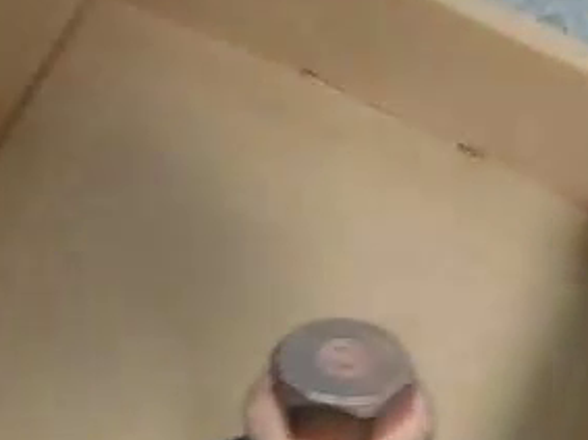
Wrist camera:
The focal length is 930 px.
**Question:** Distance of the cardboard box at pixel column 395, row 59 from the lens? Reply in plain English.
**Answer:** About 0.188 m from the camera.

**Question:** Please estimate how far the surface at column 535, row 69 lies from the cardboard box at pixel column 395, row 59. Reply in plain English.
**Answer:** Best guess: 0.031 m.

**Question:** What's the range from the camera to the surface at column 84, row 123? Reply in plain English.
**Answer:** 0.212 m from the camera.

